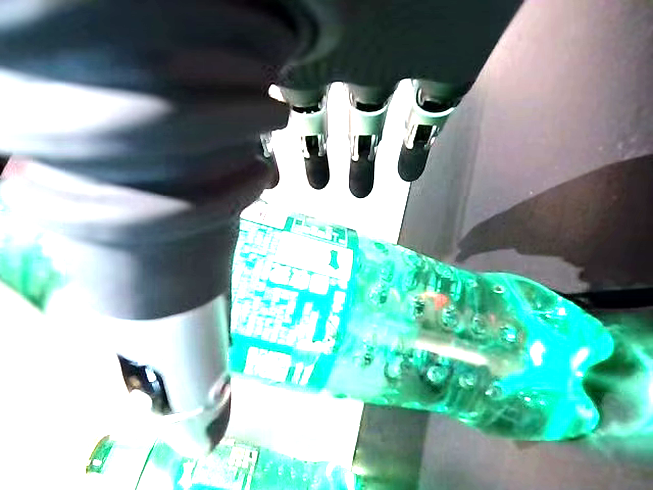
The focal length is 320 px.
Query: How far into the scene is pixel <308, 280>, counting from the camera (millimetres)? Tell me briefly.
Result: Approximately 84 mm.
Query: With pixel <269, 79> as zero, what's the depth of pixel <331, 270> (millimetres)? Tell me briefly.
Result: That's about 33 mm.
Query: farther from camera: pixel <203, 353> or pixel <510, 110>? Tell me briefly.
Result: That's pixel <510, 110>.
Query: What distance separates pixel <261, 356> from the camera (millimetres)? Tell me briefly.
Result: I'd say 84 mm.
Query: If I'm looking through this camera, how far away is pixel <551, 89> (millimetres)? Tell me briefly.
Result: Maybe 163 mm.
